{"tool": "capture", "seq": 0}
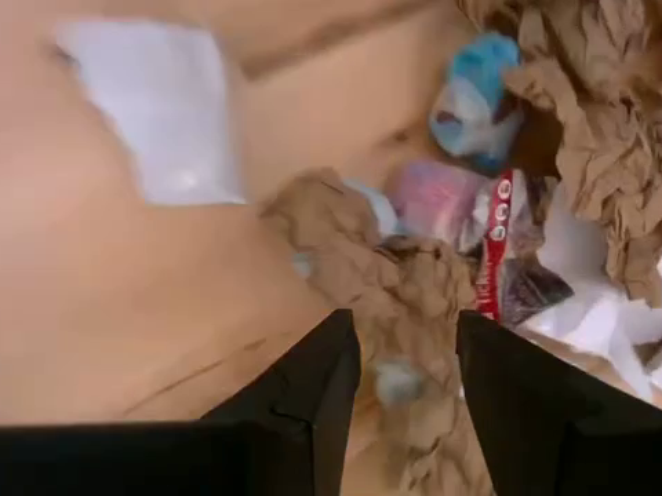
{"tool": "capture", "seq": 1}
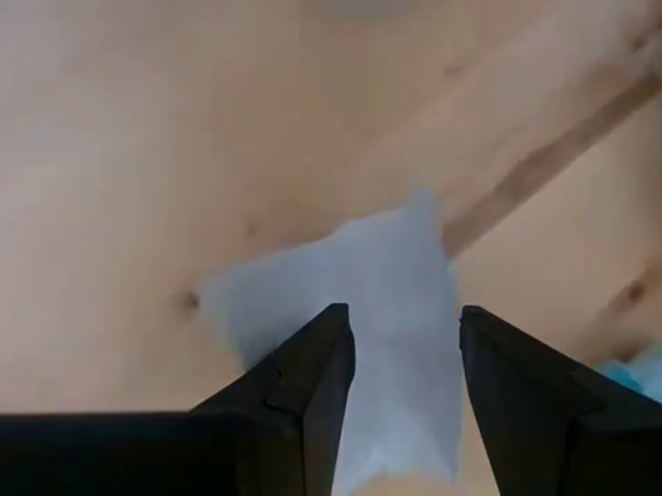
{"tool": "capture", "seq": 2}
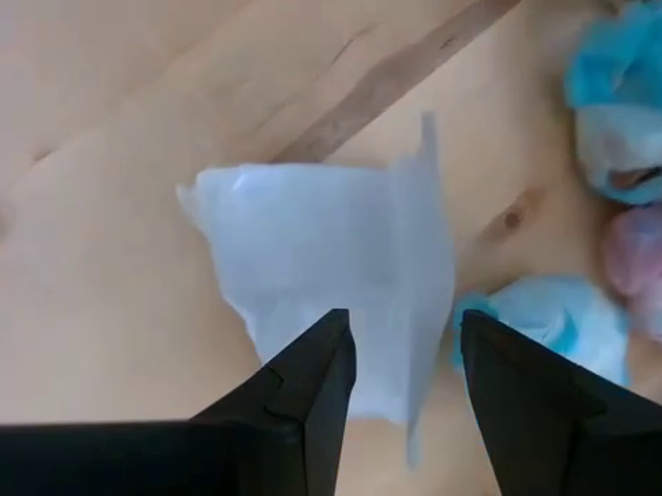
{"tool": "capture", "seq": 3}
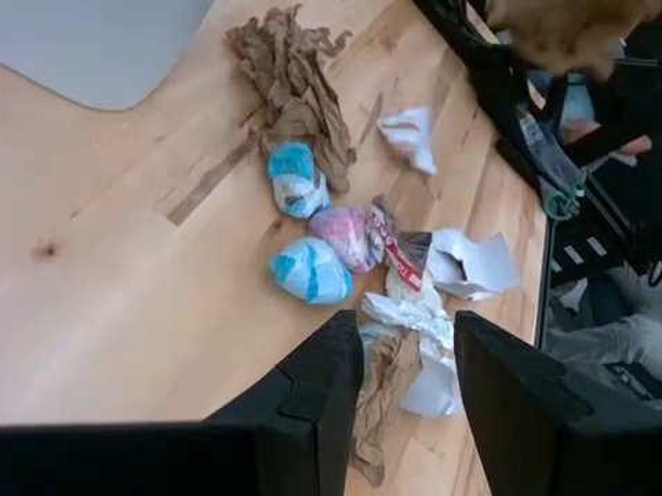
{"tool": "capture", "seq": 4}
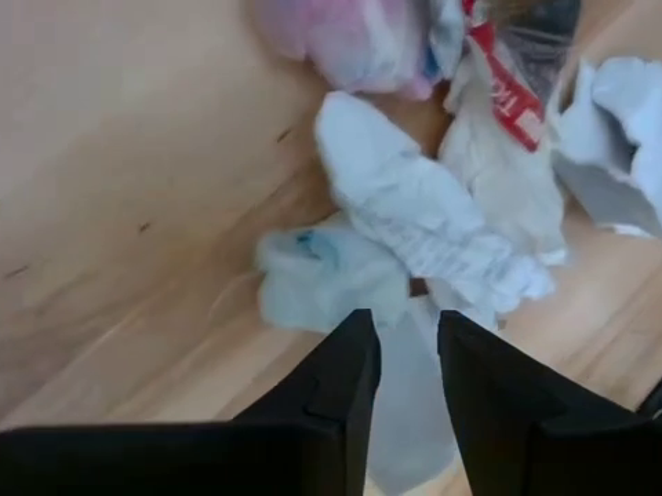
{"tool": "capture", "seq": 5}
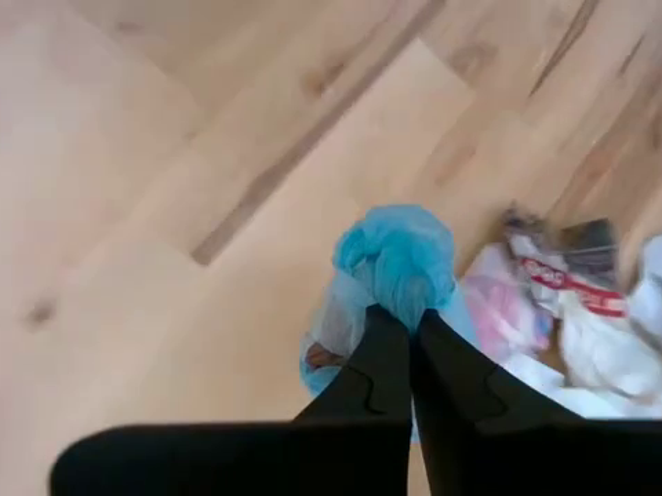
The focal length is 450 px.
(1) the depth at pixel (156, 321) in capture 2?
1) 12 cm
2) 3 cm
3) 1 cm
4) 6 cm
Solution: 1) 12 cm
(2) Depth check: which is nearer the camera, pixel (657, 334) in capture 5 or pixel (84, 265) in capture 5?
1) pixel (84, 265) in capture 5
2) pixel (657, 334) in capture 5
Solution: 1) pixel (84, 265) in capture 5
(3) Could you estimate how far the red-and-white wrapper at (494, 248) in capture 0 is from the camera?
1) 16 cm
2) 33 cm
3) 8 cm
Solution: 1) 16 cm
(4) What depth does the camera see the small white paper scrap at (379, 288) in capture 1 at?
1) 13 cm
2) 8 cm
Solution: 1) 13 cm
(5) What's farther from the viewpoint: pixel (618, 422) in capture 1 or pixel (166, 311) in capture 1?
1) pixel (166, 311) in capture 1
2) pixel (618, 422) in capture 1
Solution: 1) pixel (166, 311) in capture 1
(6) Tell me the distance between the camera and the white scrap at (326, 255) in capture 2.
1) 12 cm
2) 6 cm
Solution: 1) 12 cm
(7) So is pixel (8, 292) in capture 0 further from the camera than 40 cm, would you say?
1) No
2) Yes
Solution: 1) No
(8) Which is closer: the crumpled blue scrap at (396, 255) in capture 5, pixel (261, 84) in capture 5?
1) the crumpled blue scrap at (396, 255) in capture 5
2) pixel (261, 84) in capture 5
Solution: 1) the crumpled blue scrap at (396, 255) in capture 5
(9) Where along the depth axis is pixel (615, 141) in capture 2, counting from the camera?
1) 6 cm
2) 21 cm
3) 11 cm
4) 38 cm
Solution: 3) 11 cm
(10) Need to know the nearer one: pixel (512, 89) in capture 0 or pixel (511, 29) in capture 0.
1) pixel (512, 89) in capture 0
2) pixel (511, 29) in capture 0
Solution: 1) pixel (512, 89) in capture 0
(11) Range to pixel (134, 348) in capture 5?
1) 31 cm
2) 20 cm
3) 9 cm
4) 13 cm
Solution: 2) 20 cm
